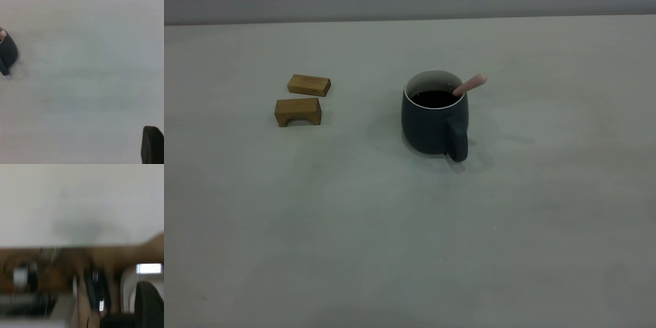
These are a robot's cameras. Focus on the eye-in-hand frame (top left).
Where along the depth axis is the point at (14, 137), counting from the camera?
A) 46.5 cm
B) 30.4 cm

A

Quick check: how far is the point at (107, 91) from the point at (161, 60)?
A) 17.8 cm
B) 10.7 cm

A

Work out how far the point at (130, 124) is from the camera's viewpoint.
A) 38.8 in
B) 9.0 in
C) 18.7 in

C

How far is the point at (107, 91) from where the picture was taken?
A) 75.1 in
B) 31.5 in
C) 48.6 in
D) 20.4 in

D

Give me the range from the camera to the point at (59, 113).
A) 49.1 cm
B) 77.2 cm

A

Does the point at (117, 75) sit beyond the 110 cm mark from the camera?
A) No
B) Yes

A

